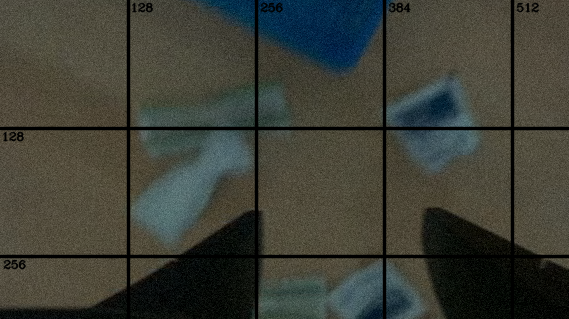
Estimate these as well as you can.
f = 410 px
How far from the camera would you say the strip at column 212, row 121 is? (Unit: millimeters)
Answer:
243 millimeters
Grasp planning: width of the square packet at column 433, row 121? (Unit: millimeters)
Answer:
44 millimeters
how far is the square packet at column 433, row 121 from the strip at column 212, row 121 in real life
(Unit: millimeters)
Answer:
130 millimeters
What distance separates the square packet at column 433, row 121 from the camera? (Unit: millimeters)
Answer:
241 millimeters
